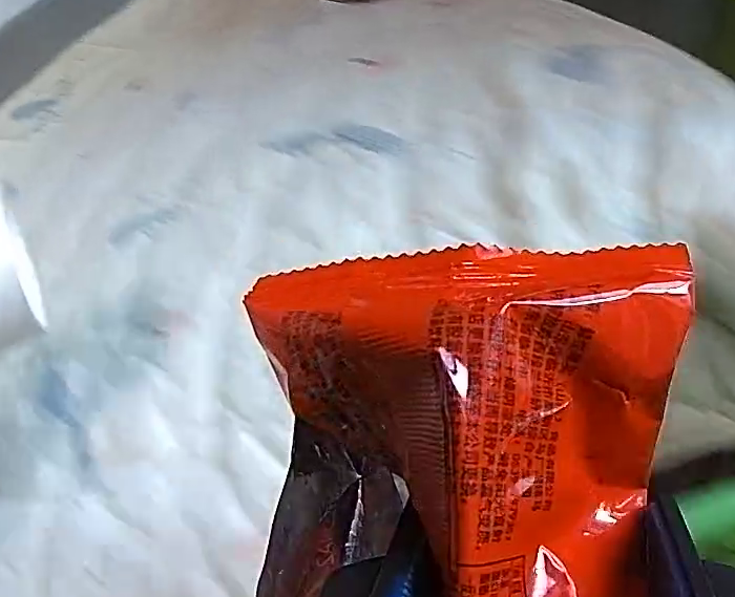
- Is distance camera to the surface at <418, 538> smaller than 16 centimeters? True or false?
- true
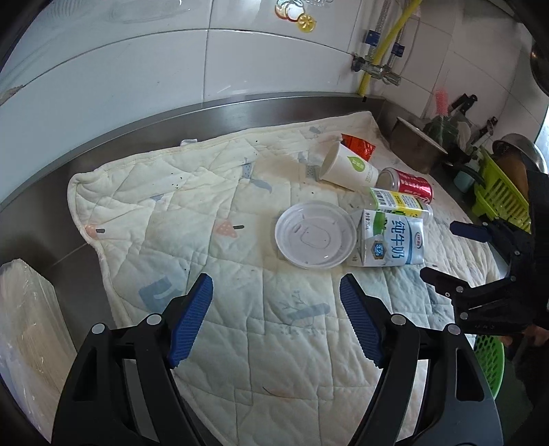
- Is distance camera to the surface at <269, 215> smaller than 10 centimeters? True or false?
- false
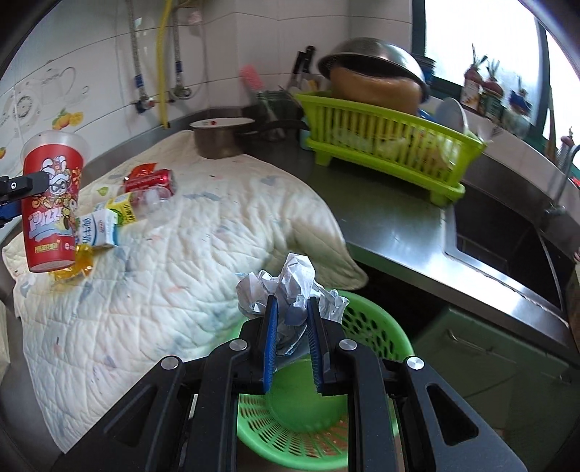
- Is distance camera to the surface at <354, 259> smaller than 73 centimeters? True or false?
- true
